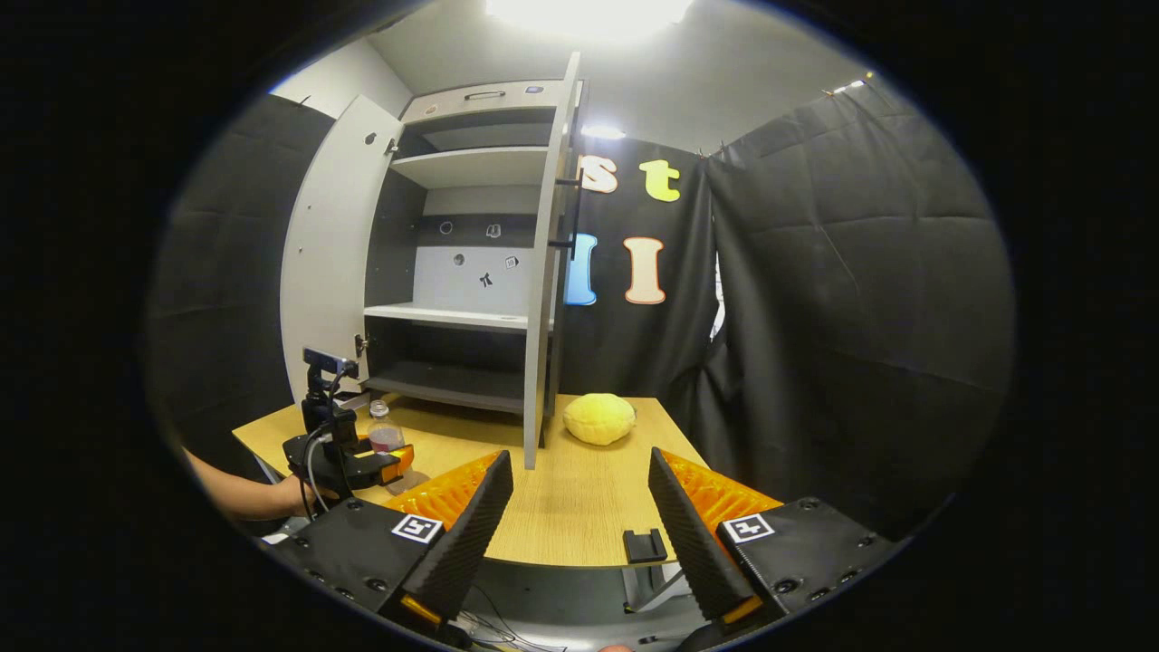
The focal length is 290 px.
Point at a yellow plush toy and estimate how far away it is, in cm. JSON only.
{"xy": [598, 415], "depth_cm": 70.4}
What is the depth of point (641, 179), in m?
1.036
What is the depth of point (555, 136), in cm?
29.2
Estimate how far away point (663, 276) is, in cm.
108.5
